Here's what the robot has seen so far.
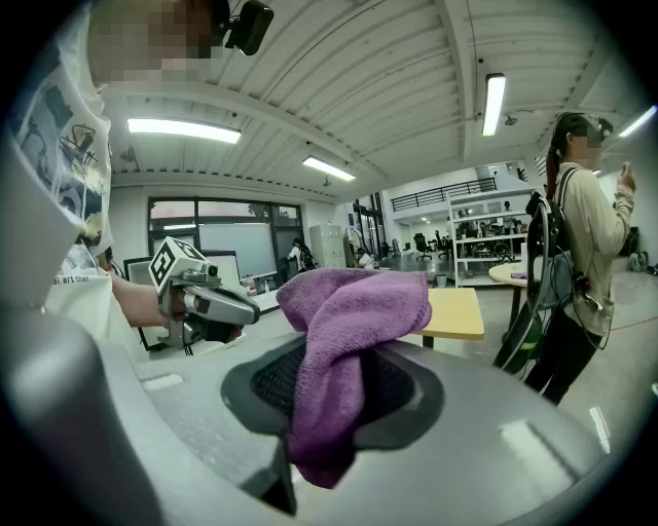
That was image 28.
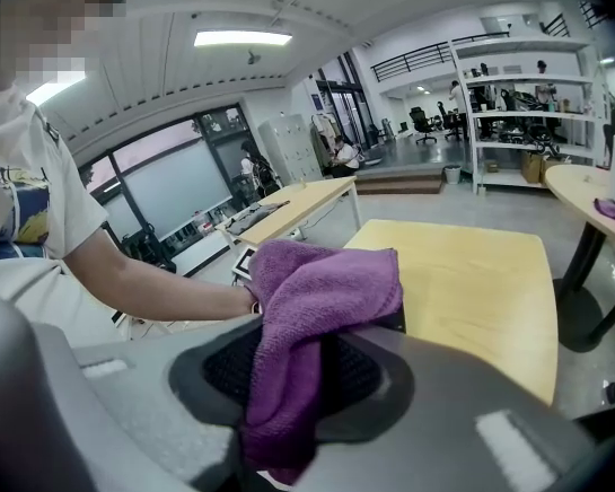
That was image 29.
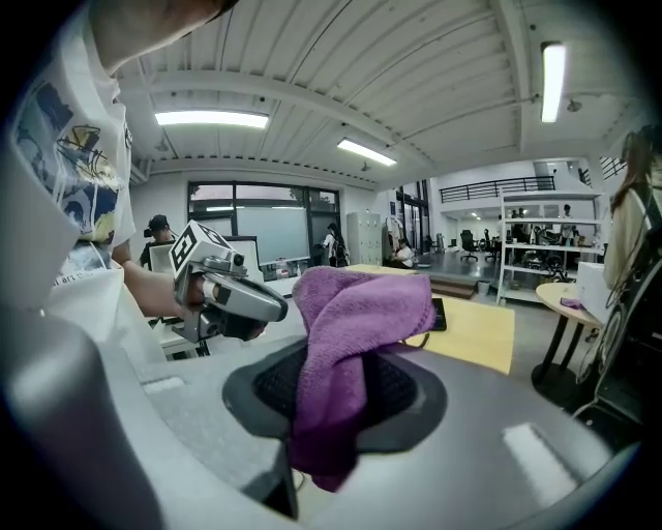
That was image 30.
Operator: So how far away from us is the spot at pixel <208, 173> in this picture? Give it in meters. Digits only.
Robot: 2.24
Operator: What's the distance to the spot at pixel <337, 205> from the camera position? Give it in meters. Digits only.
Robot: 4.11
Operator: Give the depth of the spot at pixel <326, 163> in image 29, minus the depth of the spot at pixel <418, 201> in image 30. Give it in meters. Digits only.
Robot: -2.24
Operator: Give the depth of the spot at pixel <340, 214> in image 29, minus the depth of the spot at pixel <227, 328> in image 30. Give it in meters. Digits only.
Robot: 2.40
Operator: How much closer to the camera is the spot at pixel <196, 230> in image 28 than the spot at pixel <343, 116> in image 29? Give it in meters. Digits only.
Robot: 2.19
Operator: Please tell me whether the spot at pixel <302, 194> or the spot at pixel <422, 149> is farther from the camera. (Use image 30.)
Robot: spot at pixel <302, 194>
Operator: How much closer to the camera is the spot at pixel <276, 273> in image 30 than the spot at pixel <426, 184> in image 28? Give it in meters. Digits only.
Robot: 3.84
